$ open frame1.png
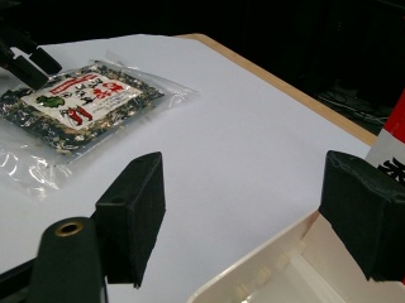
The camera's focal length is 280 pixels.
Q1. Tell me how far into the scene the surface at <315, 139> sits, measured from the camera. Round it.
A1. 40 centimeters

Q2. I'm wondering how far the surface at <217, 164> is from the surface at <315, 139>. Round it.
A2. 16 centimeters

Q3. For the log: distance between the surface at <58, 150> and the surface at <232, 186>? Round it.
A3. 19 centimeters

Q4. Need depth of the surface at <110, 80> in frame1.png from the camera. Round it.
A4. 43 centimeters

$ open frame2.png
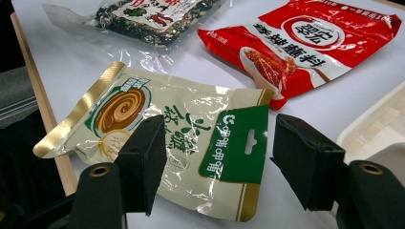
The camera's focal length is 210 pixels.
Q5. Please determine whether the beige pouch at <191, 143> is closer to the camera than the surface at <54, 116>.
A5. yes

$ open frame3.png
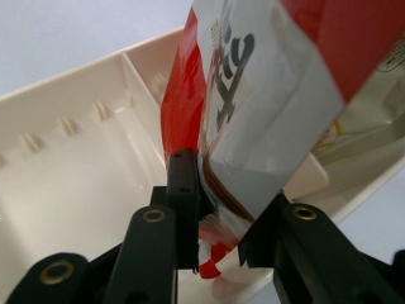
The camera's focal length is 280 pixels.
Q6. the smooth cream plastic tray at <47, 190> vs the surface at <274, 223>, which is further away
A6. the smooth cream plastic tray at <47, 190>

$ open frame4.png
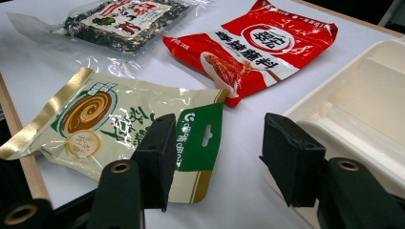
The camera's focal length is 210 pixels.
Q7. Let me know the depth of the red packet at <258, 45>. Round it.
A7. 31 centimeters

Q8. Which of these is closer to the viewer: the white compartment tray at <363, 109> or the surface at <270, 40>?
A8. the white compartment tray at <363, 109>

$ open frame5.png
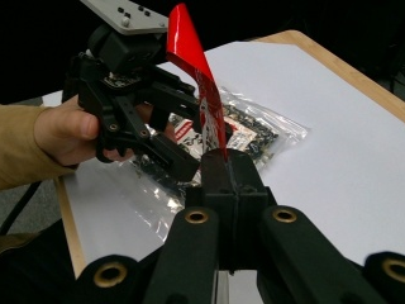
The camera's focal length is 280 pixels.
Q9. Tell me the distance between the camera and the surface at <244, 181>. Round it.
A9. 8 centimeters

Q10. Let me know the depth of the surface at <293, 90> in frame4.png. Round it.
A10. 25 centimeters

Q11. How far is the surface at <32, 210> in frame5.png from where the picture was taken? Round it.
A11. 110 centimeters

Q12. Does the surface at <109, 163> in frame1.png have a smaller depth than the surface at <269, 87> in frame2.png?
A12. no

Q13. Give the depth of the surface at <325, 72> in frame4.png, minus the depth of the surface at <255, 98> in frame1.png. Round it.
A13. -19 centimeters

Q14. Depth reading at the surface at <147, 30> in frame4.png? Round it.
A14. 32 centimeters

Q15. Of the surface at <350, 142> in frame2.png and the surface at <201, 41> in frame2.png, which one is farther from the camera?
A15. the surface at <201, 41> in frame2.png

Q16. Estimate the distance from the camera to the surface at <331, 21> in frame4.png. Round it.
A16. 38 centimeters

